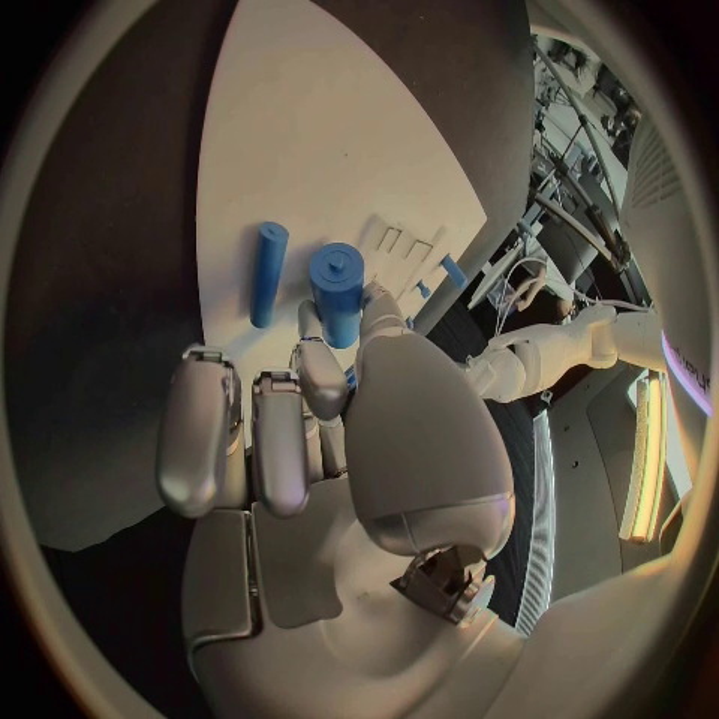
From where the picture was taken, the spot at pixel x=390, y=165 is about 10.3 cm away.
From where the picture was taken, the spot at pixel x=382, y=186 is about 11.3 cm away.
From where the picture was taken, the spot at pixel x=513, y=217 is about 39.7 cm away.
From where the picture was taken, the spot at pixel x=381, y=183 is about 11.1 cm away.
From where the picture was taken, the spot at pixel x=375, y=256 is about 14.9 cm away.
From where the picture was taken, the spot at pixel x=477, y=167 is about 15.4 cm away.
